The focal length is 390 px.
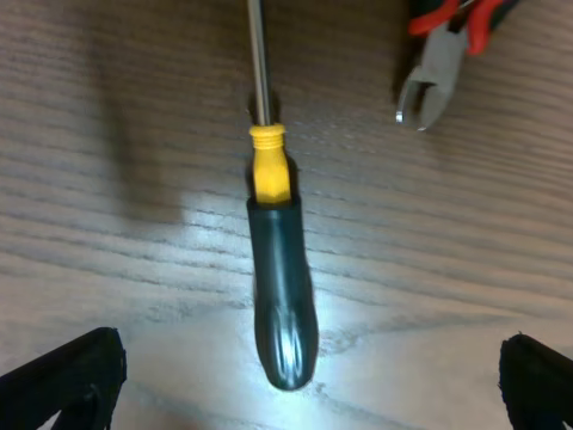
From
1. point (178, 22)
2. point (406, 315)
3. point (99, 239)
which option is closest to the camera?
point (178, 22)

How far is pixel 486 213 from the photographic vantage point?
0.144 metres

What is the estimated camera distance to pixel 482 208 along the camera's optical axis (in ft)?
0.470

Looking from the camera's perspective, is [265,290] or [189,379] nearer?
[265,290]

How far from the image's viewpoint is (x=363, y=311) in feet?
0.513

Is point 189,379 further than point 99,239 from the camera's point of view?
Yes

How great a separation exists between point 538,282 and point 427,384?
6.8cm

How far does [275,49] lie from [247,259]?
2.87 inches

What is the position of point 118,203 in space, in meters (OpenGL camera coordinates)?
(-0.056, 0.004, -0.135)

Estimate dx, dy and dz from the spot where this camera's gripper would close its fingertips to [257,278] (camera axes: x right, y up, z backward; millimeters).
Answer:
(-16, 12, -39)

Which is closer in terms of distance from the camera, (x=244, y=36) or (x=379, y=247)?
(x=244, y=36)

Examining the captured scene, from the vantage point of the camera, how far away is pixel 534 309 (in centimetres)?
16.3

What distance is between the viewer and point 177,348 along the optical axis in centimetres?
15.7

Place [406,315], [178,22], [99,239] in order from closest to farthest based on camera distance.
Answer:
[178,22] < [99,239] < [406,315]

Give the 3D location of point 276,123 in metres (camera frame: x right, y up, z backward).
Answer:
(-0.003, 0.030, -0.127)

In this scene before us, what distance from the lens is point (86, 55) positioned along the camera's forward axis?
11.9cm

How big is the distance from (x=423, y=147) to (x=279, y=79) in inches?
2.16

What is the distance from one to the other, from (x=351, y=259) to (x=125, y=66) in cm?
10.0

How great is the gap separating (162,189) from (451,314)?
12.6 centimetres

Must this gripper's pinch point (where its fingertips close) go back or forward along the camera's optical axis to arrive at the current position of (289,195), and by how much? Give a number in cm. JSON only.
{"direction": "forward", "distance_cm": 3.2}

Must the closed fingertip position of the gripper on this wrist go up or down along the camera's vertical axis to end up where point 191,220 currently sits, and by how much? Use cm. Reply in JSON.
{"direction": "up", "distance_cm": 3.2}

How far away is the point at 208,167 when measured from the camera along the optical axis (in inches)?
5.22

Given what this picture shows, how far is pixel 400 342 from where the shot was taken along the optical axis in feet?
0.538

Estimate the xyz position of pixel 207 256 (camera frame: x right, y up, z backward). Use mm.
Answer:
(-29, -15, -143)

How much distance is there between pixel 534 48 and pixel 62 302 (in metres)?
0.189

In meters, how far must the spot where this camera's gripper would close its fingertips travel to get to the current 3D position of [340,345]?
0.073

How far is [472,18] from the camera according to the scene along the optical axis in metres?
0.110
